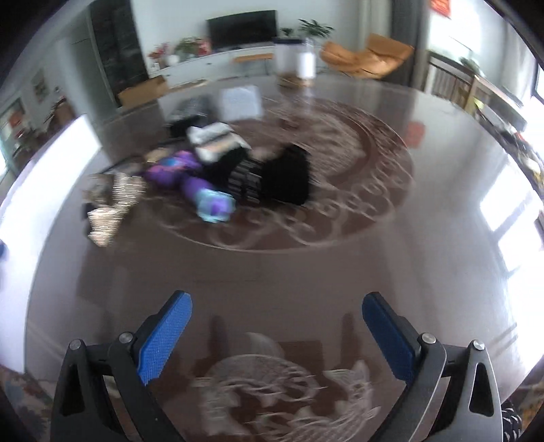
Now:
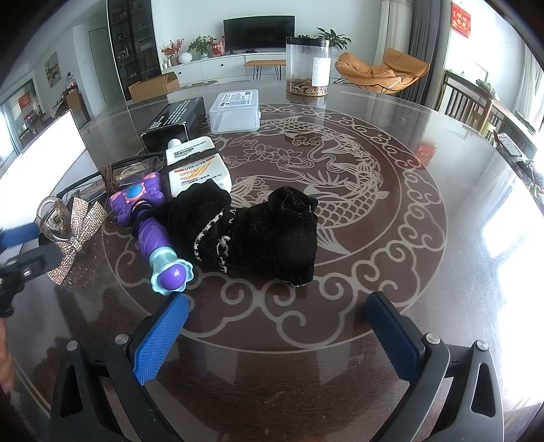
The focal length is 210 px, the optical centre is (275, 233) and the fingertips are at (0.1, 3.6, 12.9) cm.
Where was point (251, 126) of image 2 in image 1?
[252, 114]
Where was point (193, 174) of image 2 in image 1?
[217, 148]
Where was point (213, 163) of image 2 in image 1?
[231, 139]
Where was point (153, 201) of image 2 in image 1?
[190, 166]
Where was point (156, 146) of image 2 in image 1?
[177, 133]
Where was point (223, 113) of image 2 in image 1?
[227, 105]
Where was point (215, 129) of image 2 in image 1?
[223, 118]
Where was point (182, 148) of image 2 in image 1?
[202, 131]
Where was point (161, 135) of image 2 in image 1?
[181, 124]
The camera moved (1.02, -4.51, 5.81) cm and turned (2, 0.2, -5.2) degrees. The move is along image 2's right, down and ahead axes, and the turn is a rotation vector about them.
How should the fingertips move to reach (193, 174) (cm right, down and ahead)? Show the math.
In image 1: (217, 148)
Lens distortion: small
With the camera's turn undone = (217, 148) rotated by (-2, -0.2, 5.2) degrees = (225, 151)
Disparity in x = 225 - 193 = 32 px
Pixels from centre = 225 - 275 = -50 px
Depth = (focal length × move right - pixels from centre × move ahead) / disparity = (210 × 1.02 - (-50) × 5.81) / 32 = (214.2 - (-290.5)) / 32 = 504.7 / 32 = 15.8 cm
Right of the camera ≈ -6.6 cm
Down from the camera ≈ -4.8 cm
Offset = (right, down, depth) - fingertips = (-6.6, -4.8, 15.8) - (0.1, 3.6, 12.9) = (-6.7, -8.4, 2.9) cm
Between the fingers? no
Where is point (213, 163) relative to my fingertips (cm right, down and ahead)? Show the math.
In image 1: (231, 139)
Lens distortion: small
With the camera's turn undone = (231, 139) rotated by (-2, -0.2, 5.2) degrees = (239, 144)
Disparity in x = 239 - 213 = 26 px
Pixels from centre = 239 - 275 = -36 px
Depth = (focal length × move right - pixels from centre × move ahead) / disparity = (210 × 1.02 - (-36) × 5.81) / 26 = (214.2 - (-209.16)) / 26 = 423.36 / 26 = 16.3 cm
Right of the camera ≈ -5.2 cm
Down from the camera ≈ -5.8 cm
Offset = (right, down, depth) - fingertips = (-5.2, -5.8, 16.3) - (0.1, 3.6, 12.9) = (-5.3, -9.4, 3.4) cm
Between the fingers? no
